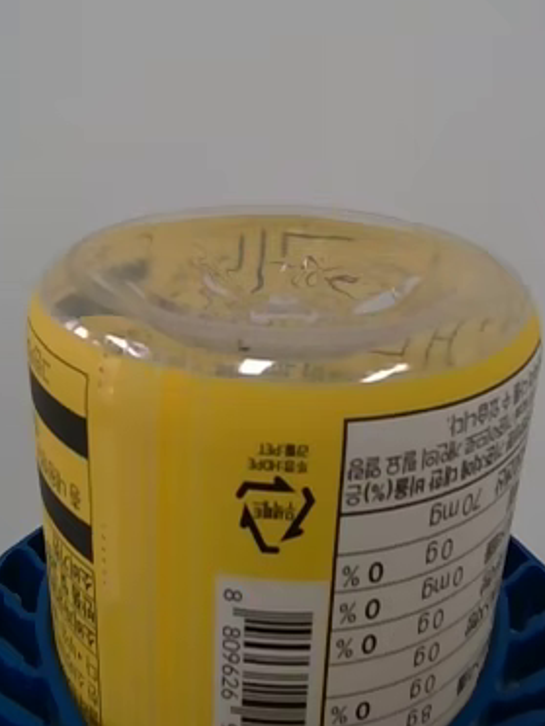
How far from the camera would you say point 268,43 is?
28.1 centimeters.
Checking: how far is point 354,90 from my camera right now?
27.8 centimeters.
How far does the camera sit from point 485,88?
26.9 centimeters.
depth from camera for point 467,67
26.8 centimeters.
